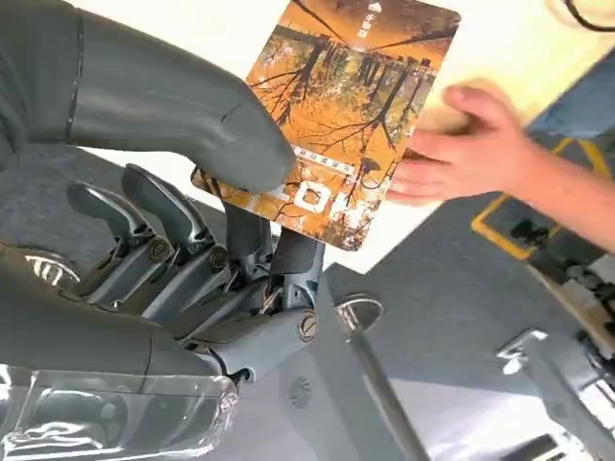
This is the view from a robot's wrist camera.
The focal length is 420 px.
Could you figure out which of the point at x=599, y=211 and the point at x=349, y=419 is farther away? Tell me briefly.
The point at x=349, y=419 sits farther back.

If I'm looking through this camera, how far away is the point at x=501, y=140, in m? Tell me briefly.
The camera is 0.379 m from the point at x=501, y=140.

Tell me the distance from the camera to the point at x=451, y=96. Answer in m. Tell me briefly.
Close to 0.362 m.

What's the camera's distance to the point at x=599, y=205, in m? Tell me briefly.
0.403 m from the camera.

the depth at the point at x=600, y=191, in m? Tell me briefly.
Maybe 0.402 m.

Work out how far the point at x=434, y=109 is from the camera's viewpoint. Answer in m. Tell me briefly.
Roughly 0.376 m from the viewpoint.

